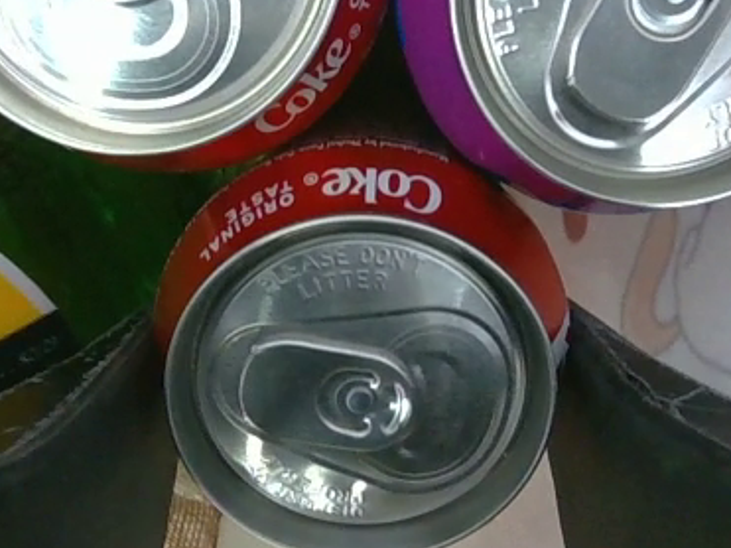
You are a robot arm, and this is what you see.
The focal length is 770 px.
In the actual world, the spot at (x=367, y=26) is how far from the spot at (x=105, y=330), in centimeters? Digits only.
6.1

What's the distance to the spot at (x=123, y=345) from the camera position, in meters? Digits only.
0.114

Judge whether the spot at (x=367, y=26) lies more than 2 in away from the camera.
Yes.

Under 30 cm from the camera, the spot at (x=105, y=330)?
Yes.

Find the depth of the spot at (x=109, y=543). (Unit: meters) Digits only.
0.098

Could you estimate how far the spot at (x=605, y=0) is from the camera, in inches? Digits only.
3.4

